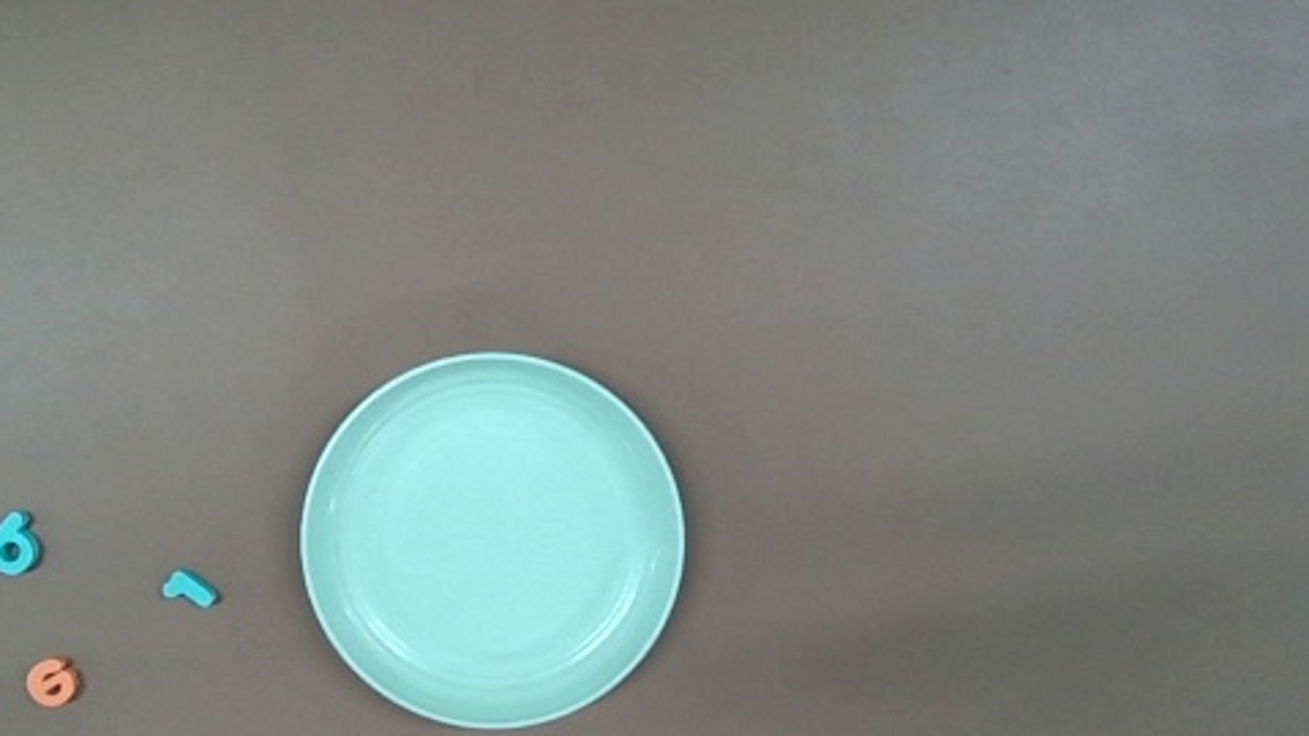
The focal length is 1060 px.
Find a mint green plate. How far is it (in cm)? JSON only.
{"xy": [492, 541], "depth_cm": 57.1}
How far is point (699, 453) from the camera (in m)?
0.57
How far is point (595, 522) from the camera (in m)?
0.57
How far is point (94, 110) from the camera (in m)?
0.54
